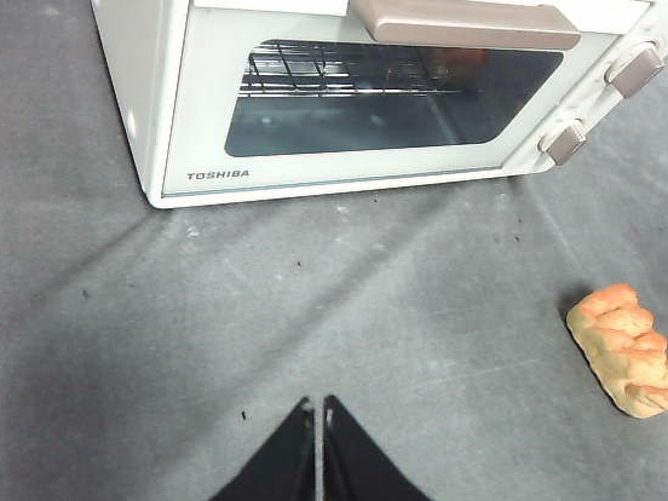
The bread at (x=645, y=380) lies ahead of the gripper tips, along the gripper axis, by 9.7 inches.
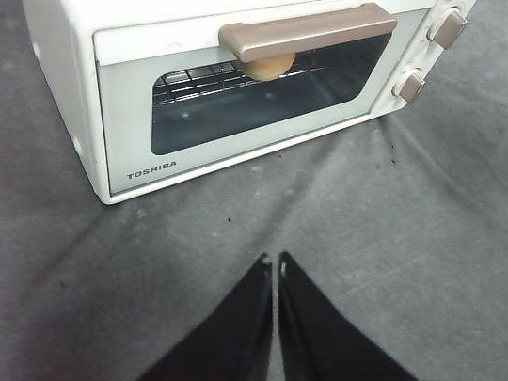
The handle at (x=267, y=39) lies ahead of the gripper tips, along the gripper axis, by 6.3 inches.
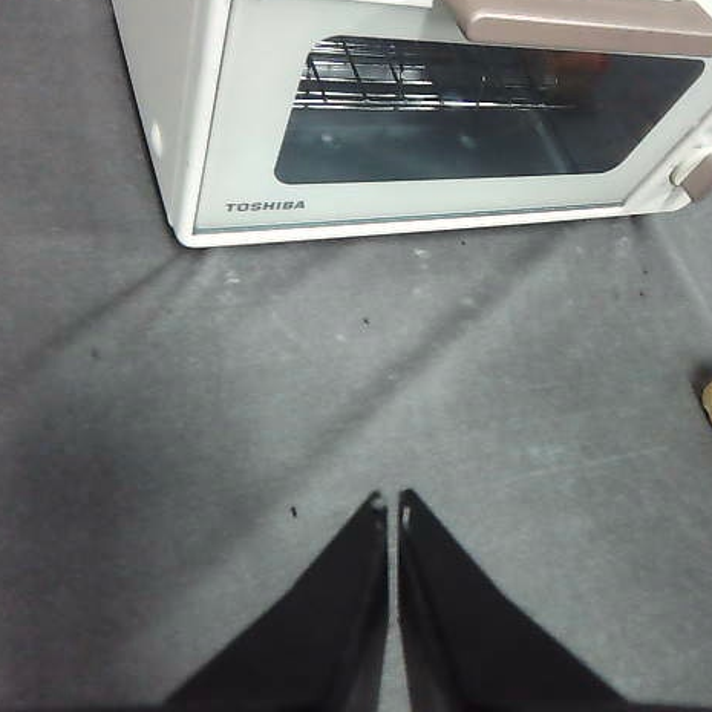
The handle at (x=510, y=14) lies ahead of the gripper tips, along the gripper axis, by 6.4 inches.
